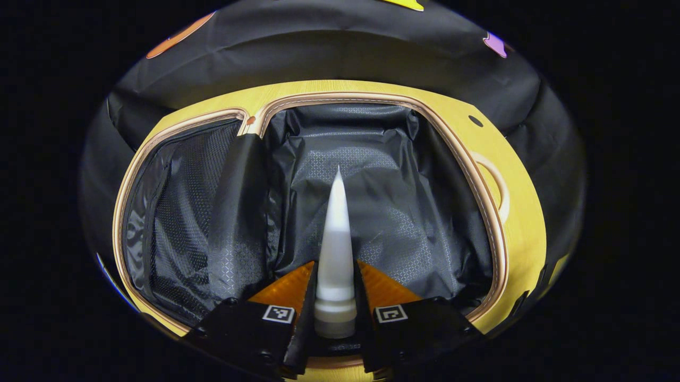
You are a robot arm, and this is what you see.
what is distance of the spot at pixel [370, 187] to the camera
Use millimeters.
I'd say 190 mm.
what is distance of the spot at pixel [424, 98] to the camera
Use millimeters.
I'd say 357 mm.
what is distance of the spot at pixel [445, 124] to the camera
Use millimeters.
I'd say 159 mm.
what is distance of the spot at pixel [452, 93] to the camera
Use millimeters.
I'd say 373 mm.
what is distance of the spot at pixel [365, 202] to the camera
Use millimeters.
I'd say 181 mm.
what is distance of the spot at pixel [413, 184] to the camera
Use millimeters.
I'd say 196 mm.
